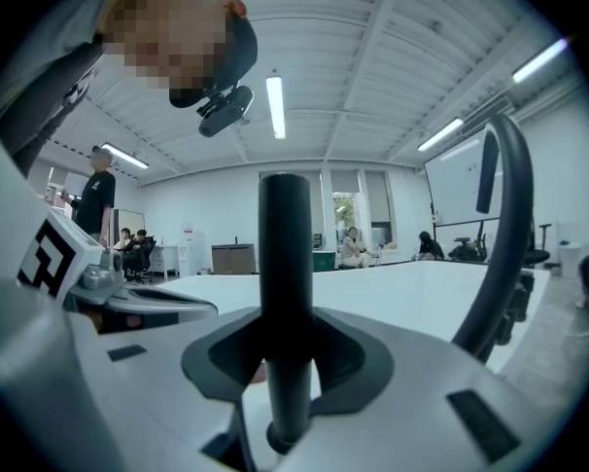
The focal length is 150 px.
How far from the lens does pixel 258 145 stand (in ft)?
9.155

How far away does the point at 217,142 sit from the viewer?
8.027 ft

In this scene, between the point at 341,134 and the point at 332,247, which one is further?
the point at 332,247

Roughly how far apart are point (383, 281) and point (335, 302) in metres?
0.284

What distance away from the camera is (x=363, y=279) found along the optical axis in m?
0.722

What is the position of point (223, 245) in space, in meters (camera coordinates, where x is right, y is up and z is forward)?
(-1.348, -0.189, 2.613)

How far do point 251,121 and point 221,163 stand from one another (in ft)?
4.547

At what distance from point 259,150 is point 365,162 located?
2627 millimetres

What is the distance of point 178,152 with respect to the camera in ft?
8.008

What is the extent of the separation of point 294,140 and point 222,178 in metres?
1.913

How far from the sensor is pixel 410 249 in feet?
10.393

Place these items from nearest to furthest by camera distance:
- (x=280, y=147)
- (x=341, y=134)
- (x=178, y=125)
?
(x=178, y=125), (x=341, y=134), (x=280, y=147)

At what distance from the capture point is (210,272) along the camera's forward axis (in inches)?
116.14

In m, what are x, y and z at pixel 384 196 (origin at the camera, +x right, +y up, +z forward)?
(2.335, 1.023, 3.411)

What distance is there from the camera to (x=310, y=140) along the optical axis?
8.999 feet

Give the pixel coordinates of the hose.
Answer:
(508, 227)

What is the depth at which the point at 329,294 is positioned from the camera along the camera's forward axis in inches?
28.48

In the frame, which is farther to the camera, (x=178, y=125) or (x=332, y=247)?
(x=332, y=247)
